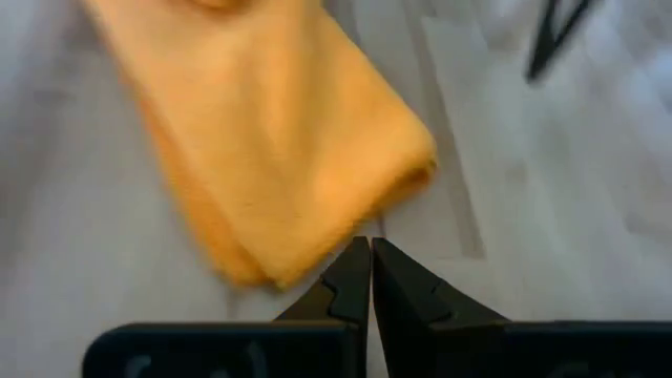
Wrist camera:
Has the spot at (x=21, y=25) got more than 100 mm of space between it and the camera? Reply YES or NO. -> YES
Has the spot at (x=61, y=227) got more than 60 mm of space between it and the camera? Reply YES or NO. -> YES
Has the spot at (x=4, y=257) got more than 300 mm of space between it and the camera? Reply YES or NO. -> NO
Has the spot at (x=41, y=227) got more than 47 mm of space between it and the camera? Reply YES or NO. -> YES
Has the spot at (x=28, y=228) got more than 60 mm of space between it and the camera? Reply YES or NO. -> YES
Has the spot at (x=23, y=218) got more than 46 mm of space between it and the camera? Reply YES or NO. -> YES
